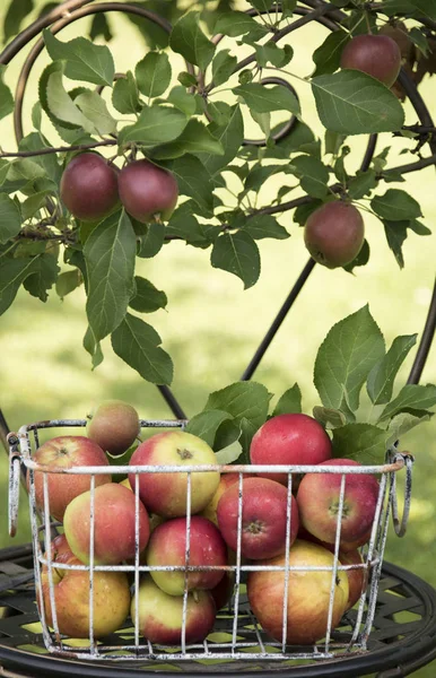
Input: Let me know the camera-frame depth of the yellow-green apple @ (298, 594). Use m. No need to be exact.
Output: 1.2
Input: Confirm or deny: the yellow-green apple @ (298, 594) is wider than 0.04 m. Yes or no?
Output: yes
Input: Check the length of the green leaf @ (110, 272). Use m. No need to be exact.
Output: 0.1
